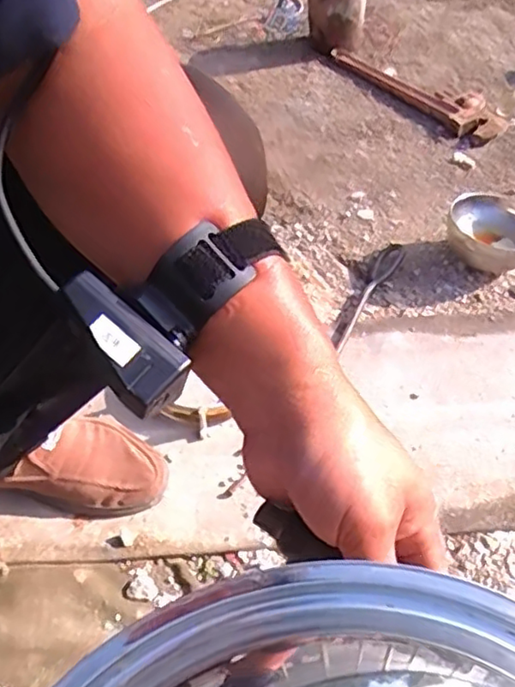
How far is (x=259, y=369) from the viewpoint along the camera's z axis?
0.30 meters

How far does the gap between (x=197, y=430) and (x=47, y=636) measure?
25.1 cm

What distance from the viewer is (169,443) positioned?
70.6 centimetres

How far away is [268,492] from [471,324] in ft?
1.82

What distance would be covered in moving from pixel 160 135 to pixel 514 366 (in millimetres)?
578

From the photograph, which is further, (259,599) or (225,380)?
(225,380)

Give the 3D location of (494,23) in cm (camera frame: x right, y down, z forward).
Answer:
(56.6, -76.2, 148.3)

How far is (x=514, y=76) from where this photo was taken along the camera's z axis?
49.31 inches

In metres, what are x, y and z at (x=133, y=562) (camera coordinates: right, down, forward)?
(-0.122, 0.216, 0.608)

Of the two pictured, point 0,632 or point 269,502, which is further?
point 0,632

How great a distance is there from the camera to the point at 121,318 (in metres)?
0.30

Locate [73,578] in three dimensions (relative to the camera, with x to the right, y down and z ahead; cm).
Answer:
(-17.6, 22.7, 59.7)

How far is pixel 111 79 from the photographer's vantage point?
298 millimetres

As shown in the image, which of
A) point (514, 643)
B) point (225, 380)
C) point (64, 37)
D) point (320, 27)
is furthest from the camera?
point (320, 27)

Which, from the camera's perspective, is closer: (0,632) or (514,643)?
(514,643)

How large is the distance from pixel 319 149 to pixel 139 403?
3.076ft

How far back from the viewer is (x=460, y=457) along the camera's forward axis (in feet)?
2.15

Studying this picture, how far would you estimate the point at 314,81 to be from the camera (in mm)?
1309

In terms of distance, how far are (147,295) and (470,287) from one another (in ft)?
2.10

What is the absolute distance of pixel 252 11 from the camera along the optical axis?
1591mm

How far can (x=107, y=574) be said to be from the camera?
601 mm

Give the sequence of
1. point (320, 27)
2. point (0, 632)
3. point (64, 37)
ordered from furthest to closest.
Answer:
1. point (320, 27)
2. point (0, 632)
3. point (64, 37)

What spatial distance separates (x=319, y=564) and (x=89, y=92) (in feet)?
0.77
